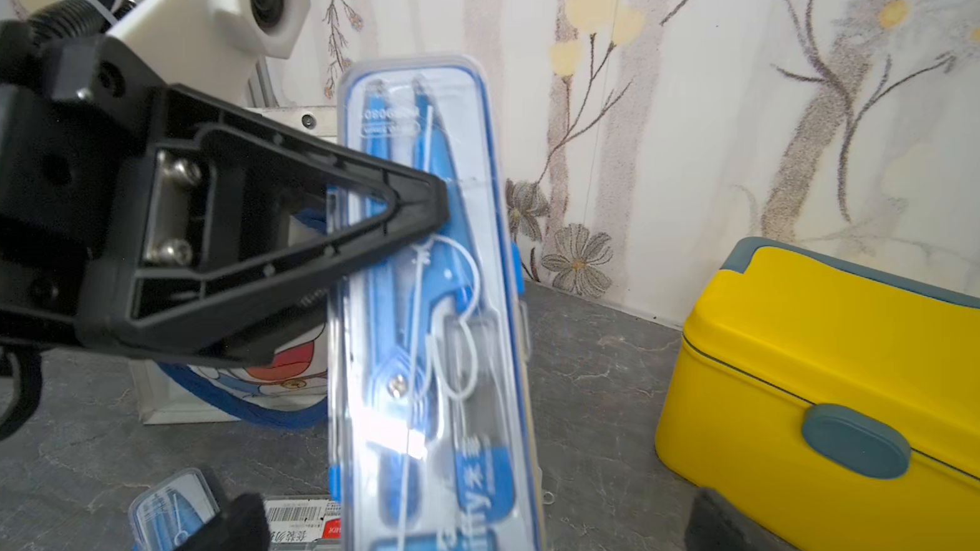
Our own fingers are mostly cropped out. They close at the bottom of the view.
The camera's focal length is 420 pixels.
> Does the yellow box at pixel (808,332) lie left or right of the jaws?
Right
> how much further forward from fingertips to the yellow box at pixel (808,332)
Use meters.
0.166 m
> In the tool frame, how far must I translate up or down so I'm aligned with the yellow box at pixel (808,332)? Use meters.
0.059 m down
